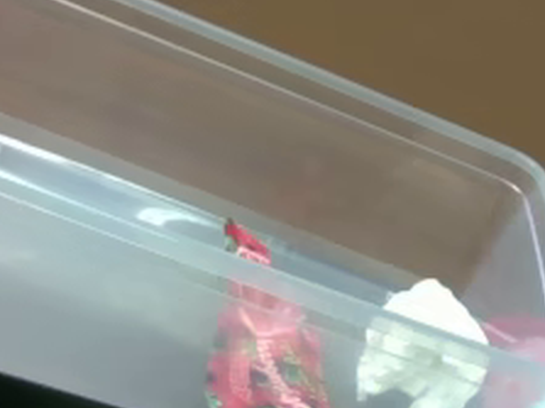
Depth-wise, the surface at (348,13) or the surface at (157,84): which comes first? Answer in JSON. Answer: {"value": "surface at (157,84)"}
Find the distance between the surface at (157,84) and the surface at (120,362). (Unit: centimeters) Answer in JSON. Answer: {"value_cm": 18.1}
The surface at (399,1) — depth? (Unit: centimeters) Answer in JSON. Answer: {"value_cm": 56.6}
Between the surface at (120,362) and the surface at (91,125), how much farther out is the latter? (Unit: centimeters) Answer in JSON. Answer: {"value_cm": 16.1}
Tell me the distance from the viewpoint to the surface at (468,18). (Unit: centimeters) Answer in JSON. Answer: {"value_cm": 56.2}
Give me the depth of the surface at (353,42). (Unit: centimeters) Answer in JSON. Answer: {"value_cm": 58.8}
